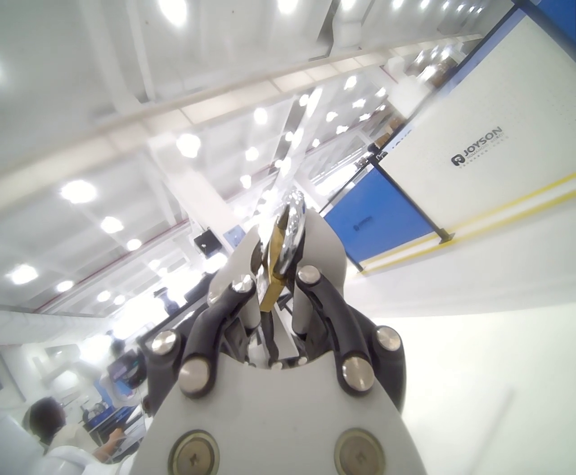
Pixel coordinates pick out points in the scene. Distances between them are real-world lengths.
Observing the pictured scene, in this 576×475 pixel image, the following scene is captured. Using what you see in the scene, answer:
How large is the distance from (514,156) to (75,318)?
7926 millimetres

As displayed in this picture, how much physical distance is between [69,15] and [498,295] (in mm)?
3847

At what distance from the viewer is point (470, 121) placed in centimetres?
151.1

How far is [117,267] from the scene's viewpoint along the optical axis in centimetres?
462.5

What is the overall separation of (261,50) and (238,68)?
44.9cm

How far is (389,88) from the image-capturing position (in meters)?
5.181

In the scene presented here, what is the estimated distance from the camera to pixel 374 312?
216.6 centimetres

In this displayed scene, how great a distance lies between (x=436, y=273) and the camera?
6.071 ft

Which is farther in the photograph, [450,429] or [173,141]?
[173,141]

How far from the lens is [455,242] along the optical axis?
194.7 cm

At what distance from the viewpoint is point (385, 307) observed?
81.53 inches

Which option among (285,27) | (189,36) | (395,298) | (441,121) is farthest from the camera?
(285,27)

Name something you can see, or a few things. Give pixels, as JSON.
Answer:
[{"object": "lock", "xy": [274, 269]}]

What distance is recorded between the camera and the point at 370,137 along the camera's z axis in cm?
654.1

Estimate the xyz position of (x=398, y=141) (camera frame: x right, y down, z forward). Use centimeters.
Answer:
(113.4, -84.8, 205.0)

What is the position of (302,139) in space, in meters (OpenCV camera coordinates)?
(0.464, -2.021, 4.830)

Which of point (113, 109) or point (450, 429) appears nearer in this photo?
point (450, 429)

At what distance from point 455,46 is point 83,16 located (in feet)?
25.420
